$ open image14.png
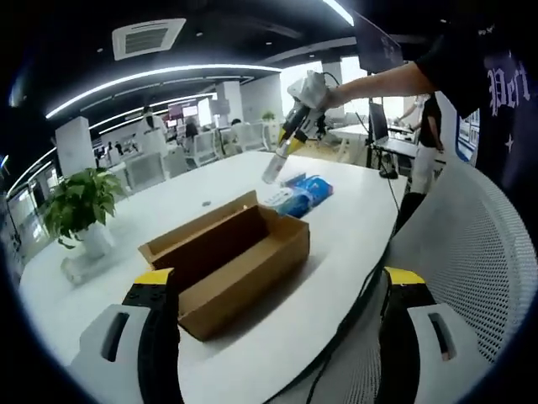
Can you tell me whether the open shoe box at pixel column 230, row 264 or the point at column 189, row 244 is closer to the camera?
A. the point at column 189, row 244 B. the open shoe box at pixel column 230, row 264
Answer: A
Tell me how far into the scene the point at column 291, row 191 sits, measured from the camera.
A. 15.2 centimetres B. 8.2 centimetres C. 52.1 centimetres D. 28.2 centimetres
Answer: C
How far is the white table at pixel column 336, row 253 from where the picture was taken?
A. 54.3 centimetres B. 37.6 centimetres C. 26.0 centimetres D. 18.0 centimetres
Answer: B
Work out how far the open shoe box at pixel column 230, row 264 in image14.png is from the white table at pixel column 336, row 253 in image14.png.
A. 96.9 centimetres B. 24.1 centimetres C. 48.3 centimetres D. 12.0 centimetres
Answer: B
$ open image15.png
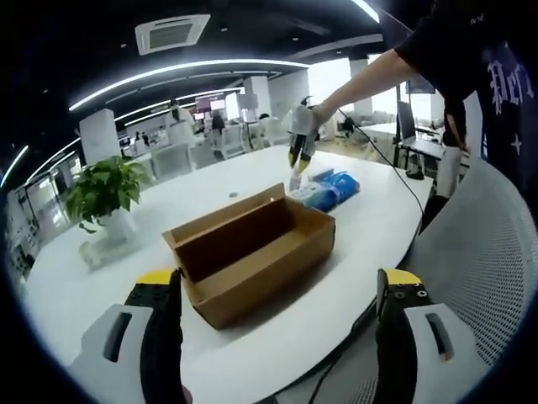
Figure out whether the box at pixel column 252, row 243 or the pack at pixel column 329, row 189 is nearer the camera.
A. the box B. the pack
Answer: A
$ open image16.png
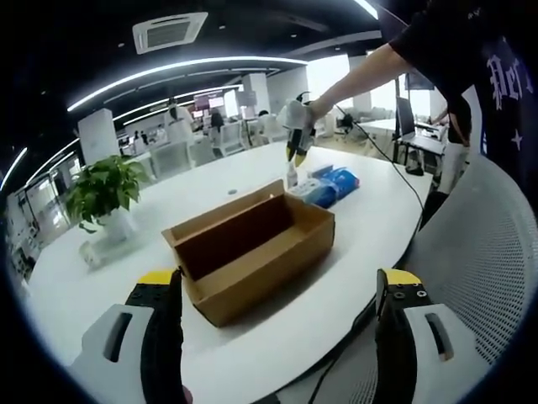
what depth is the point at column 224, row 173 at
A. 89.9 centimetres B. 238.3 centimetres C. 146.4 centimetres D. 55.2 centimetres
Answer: A
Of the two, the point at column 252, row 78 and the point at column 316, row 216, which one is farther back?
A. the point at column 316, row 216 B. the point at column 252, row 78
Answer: B
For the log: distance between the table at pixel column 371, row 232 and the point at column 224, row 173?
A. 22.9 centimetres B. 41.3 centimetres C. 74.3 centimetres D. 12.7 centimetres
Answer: C
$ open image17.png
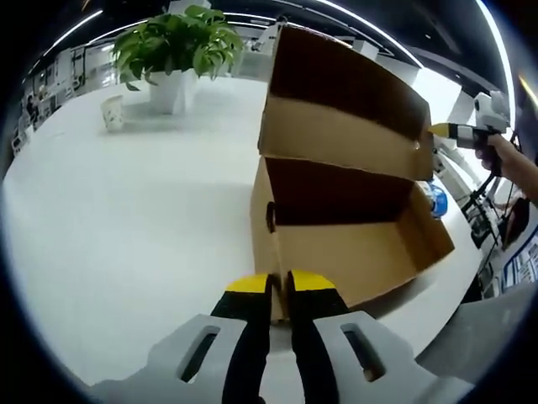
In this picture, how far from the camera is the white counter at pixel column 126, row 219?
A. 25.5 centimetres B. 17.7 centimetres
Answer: B
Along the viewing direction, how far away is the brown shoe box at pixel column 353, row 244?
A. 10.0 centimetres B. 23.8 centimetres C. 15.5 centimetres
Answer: B
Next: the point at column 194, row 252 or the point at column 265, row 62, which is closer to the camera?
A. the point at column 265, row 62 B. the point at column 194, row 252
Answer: B
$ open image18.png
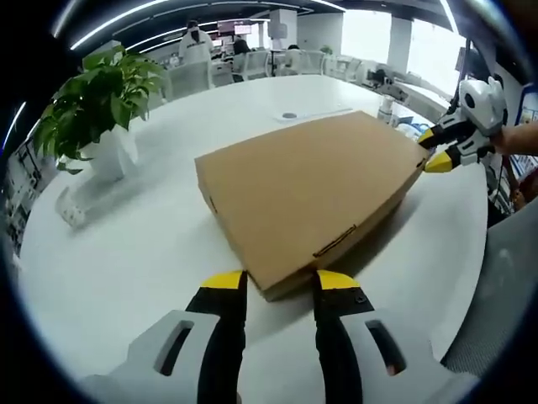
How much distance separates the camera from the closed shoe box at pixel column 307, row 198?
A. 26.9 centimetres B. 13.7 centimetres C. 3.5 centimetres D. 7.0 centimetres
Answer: B
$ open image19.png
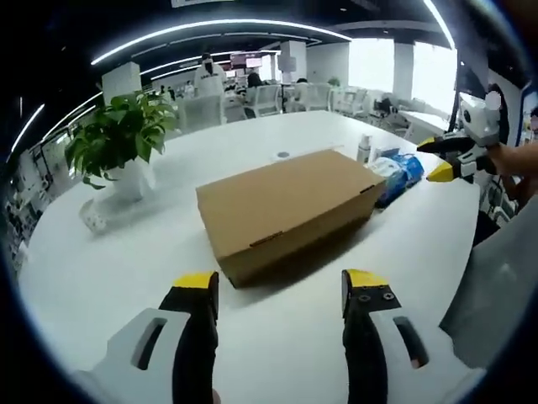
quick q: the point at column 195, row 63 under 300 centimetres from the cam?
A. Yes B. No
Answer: B
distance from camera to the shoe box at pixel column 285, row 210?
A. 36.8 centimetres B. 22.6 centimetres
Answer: B
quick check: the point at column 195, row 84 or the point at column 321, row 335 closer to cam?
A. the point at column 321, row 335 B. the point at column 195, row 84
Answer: A
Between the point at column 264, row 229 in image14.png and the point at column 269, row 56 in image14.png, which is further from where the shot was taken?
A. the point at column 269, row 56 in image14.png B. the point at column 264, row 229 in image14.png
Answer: A
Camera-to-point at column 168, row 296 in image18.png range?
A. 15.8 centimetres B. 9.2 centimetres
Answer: A
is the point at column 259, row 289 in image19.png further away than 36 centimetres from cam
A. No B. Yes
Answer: A
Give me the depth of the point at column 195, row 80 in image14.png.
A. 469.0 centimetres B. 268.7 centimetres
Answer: A
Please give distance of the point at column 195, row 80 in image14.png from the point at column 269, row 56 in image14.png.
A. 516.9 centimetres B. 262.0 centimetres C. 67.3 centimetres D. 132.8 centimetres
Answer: B
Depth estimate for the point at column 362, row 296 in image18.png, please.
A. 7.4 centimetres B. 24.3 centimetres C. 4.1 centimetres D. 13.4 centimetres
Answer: A
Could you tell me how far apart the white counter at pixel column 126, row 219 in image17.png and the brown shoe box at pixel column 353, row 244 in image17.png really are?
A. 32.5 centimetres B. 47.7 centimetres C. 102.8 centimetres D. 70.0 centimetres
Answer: A
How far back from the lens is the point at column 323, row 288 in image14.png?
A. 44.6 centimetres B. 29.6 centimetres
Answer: B
